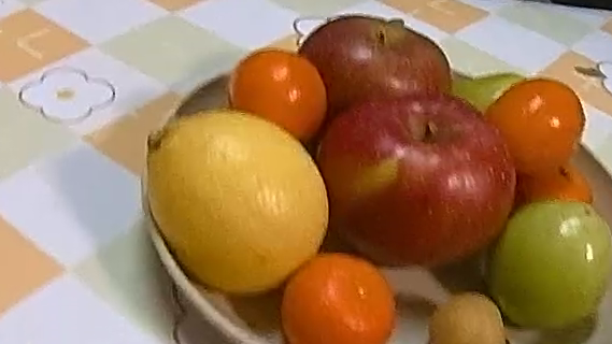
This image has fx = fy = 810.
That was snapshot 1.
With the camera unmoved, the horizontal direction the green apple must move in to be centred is left.
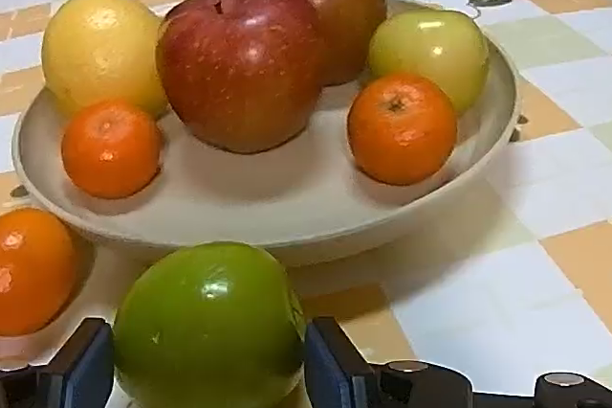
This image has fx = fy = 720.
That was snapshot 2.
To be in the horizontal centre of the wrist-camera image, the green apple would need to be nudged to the right.
